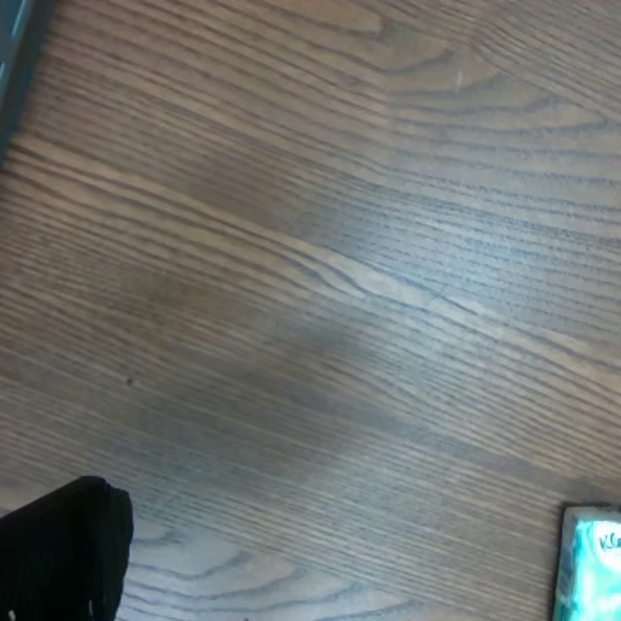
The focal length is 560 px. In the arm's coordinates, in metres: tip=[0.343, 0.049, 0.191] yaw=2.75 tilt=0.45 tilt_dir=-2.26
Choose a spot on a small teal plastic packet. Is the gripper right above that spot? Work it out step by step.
Small teal plastic packet: at (611, 587)
Spot straight below the gripper: (333, 366)
Gap right in the picture: about 0.144 m
Gap up in the picture: about -0.114 m
Picture right, in the arm's axes = (cos(yaw), sin(yaw)) = (cos(2.75), sin(2.75)) = (-0.924, 0.382)
Picture up, in the arm's axes = (-sin(yaw), cos(yaw)) = (-0.382, -0.924)
Move = gap right * picture right + gap up * picture up = 0.144 * (-0.924, 0.382) + (-0.114) * (-0.382, -0.924) = (-0.090, 0.160) m
Target = tip + move = (0.343, 0.049) + (-0.090, 0.160) = (0.253, 0.209) m
Distance to move = sqrt((-0.090)^2 + 0.160^2) = 0.184 m
Lined up (within 0.02 m)? 0.184 >= 0.02, so no
